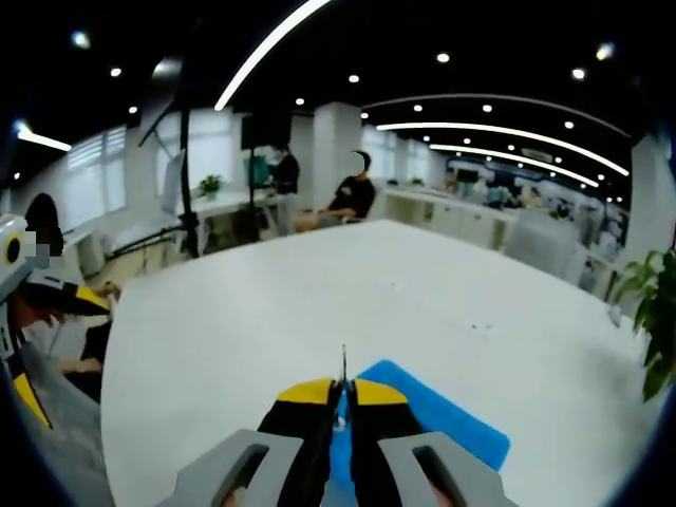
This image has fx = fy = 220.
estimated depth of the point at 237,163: 3.52 metres
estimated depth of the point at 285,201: 2.16 metres
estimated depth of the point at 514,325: 0.34 metres
